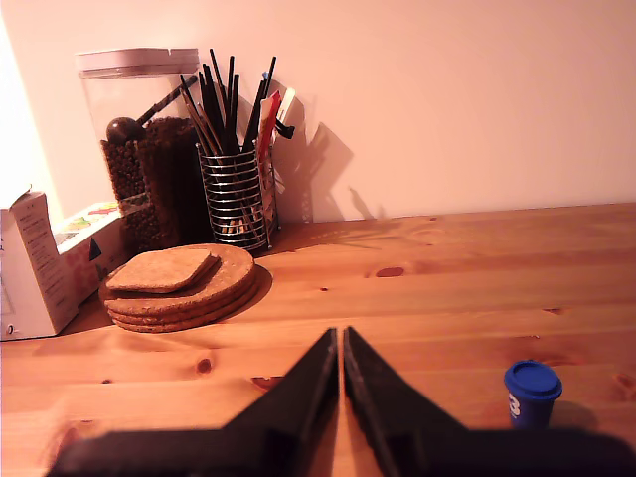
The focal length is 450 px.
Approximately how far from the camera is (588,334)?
36.4cm

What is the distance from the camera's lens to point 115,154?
0.512 metres

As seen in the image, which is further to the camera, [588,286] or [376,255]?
[376,255]

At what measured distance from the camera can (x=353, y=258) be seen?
551 mm

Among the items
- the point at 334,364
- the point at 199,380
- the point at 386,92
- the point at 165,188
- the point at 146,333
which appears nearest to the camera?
the point at 334,364

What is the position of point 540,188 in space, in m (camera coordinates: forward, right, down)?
(0.669, 0.325, -0.081)

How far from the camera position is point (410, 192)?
2.213 ft

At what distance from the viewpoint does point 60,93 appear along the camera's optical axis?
0.630 metres

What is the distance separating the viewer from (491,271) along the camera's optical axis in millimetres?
486

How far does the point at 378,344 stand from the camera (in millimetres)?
375

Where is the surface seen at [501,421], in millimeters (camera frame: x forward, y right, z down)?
(285, 114, 113)

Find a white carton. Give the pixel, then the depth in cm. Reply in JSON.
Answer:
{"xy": [35, 263], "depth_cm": 41.2}

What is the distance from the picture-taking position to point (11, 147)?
663mm

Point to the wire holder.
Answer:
(237, 194)

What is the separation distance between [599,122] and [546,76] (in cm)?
10.5

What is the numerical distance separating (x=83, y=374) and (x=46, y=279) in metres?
0.111

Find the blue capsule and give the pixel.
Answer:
[532, 393]

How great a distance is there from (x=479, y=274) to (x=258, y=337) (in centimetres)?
24.4

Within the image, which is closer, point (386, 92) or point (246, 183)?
point (246, 183)

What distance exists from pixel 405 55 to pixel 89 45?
0.423 meters
